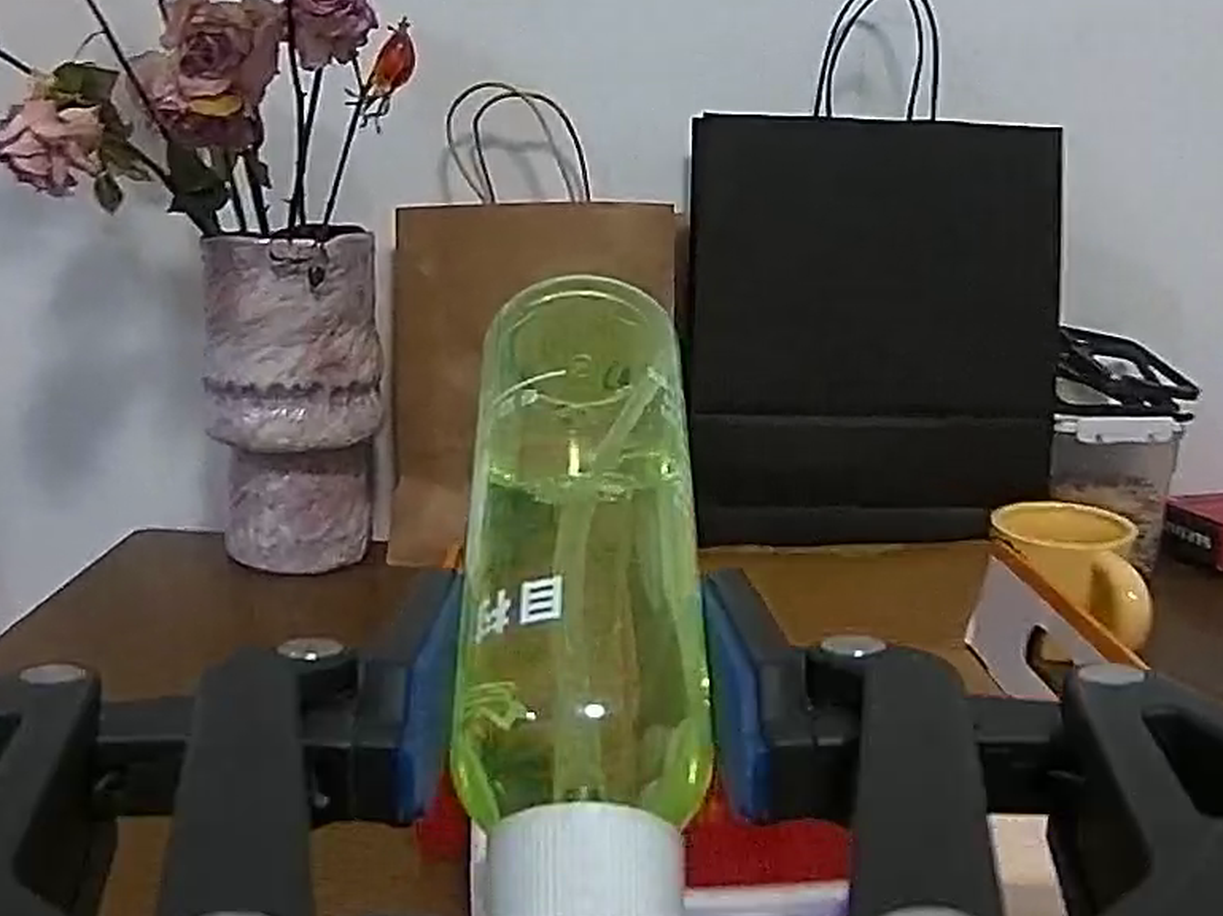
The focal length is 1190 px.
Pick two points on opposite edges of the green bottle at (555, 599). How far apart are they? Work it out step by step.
Real size ≈ 2.8 cm
Opposite edges: (463, 599), (698, 599)
Size in the image = 698 − 463 = 235 px
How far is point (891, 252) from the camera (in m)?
0.779
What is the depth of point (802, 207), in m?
0.783
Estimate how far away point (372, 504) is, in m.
0.871
